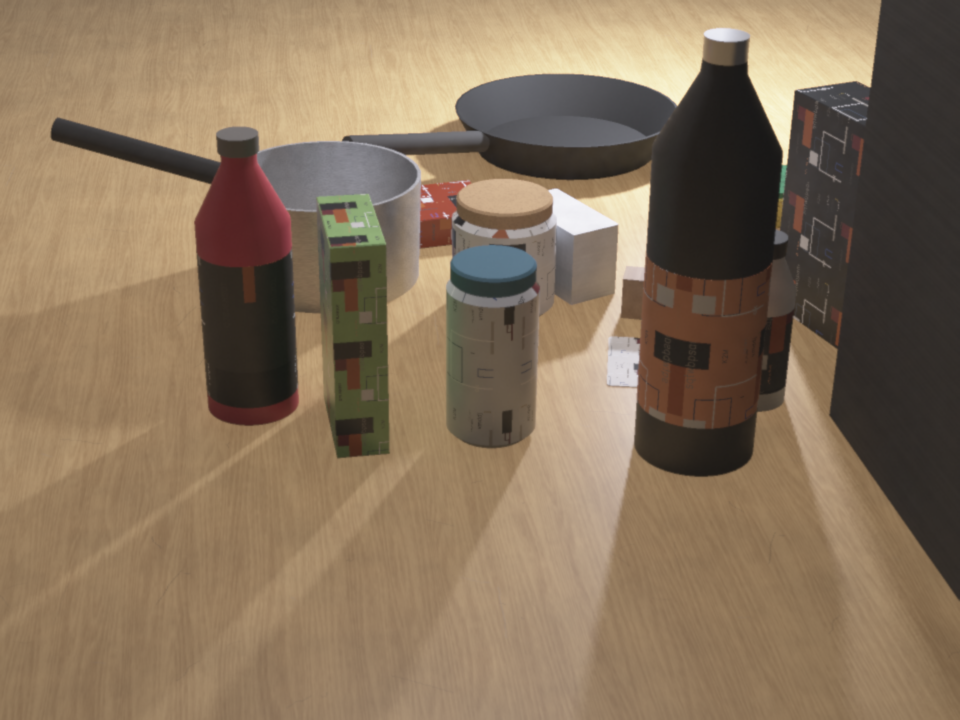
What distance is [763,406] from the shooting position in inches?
49.65

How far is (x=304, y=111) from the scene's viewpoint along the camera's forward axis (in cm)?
187.1

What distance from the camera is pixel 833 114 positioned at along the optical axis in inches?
51.24

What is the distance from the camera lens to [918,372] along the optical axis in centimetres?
108.8

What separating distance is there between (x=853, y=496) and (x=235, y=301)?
46.2 centimetres

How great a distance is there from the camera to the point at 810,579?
1.067 metres

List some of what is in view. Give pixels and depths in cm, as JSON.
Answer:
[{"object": "jar", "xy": [492, 346], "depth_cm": 116.4}]

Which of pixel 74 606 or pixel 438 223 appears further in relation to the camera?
pixel 438 223

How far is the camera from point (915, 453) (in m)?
1.101

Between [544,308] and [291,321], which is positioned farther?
[544,308]

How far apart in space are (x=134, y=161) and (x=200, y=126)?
0.372m

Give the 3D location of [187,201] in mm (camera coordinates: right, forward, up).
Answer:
(-290, 1628, 157)

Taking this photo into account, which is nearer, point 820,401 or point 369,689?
point 369,689

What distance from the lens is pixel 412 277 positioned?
4.763 ft

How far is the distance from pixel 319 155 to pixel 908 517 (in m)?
0.660

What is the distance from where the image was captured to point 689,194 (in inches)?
42.66

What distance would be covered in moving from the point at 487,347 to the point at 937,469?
318 millimetres

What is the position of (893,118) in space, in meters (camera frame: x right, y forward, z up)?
(0.277, 1.102, 0.162)
